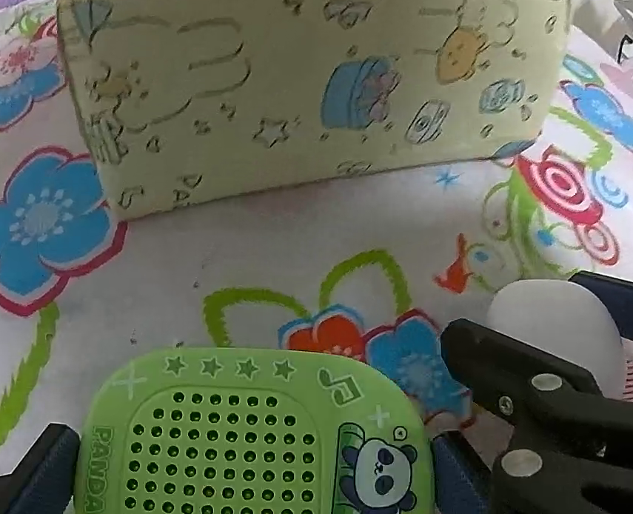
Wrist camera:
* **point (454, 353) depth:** 12.6 centimeters.
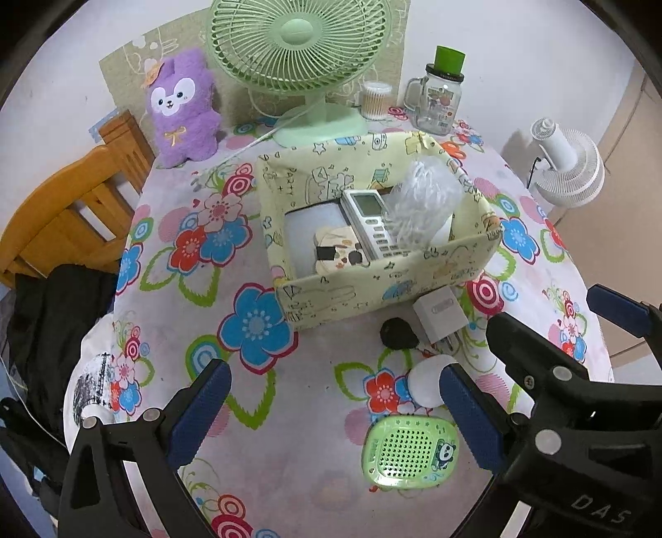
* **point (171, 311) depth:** 25.4 centimeters.
